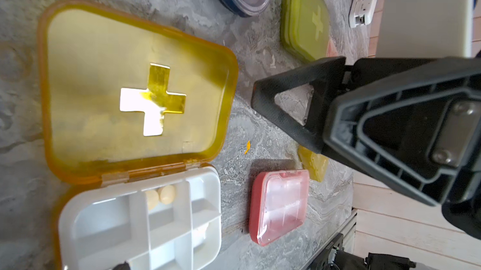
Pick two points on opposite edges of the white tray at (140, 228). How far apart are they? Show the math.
True span: about 9.8 cm
Edge pixels: (60, 263), (221, 231)
Span in pixels = sqrt((221 - 60)^2 + (263 - 231)^2) = 164 px
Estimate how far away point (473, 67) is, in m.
0.084
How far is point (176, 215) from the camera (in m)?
0.143
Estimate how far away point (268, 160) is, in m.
0.238
